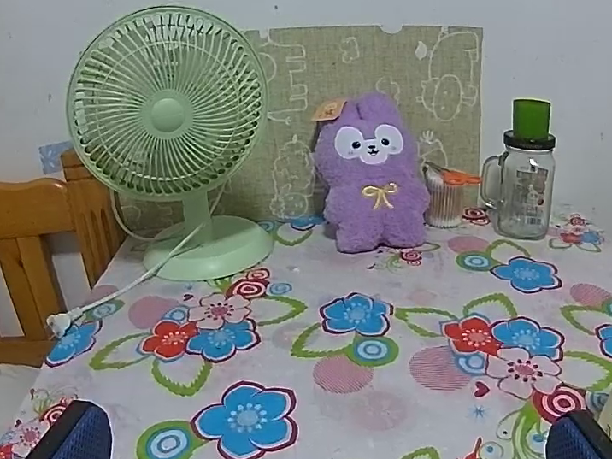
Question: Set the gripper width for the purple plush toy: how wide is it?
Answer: roughly 12.6 cm

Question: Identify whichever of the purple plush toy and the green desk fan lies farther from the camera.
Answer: the purple plush toy

